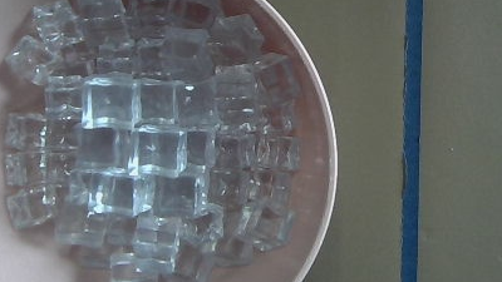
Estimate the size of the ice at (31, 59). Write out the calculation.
Physical size ~ 2.2 cm
Endpoints: (15, 46), (49, 74)
Size in the image = sqrt((49 - 15)**2 + (74 - 46)**2) = 44 px
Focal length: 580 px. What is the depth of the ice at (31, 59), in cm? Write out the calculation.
Distance from the camera = focal length * physical size / size in the image = 580 * 2.2 / 44 = 29.0 cm
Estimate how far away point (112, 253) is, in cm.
31.8
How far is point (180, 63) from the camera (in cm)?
31.1
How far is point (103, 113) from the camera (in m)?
0.295
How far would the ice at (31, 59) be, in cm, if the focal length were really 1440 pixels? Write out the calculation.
Distance from the camera = focal length * physical size / size in the image = 1440 * 2.2 / 44 = 72.0 cm
